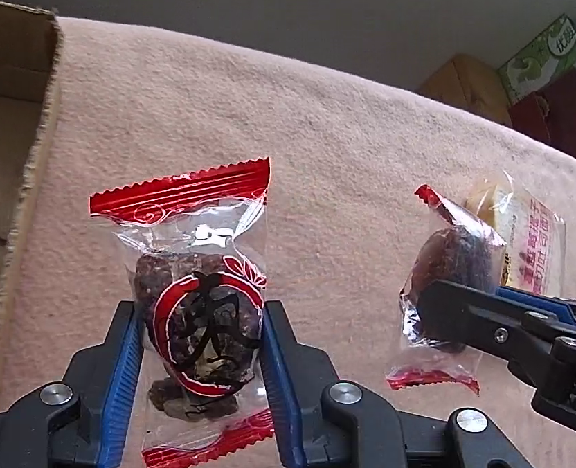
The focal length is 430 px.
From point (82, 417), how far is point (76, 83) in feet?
0.630

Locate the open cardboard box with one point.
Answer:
[29, 185]

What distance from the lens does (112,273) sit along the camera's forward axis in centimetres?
18.4

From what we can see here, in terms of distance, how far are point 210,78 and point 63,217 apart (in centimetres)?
12.0

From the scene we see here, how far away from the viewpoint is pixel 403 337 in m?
0.150

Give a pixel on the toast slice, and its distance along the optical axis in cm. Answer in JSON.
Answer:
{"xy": [527, 241], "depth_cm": 27.5}

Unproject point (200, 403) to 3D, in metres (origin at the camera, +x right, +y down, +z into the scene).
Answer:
(-0.022, 0.047, 0.108)

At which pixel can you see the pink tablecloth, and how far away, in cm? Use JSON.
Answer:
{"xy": [278, 102], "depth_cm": 25.5}

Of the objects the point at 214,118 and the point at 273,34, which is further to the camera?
the point at 273,34

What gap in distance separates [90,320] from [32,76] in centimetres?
12.7

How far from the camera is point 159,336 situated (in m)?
0.101

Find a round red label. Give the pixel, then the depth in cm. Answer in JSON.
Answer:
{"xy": [202, 298], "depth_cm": 10.5}

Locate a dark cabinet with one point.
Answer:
(562, 88)

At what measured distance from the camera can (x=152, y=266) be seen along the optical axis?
0.349ft

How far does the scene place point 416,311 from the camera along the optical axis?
5.93 inches

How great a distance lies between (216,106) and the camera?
0.234 m

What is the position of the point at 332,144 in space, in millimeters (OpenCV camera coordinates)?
(29, -56, 264)

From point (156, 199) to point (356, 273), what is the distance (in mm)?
154

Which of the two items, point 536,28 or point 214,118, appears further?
point 536,28

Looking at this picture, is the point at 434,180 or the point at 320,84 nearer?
the point at 320,84

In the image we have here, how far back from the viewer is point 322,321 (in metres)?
0.226

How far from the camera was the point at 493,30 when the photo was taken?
774 millimetres
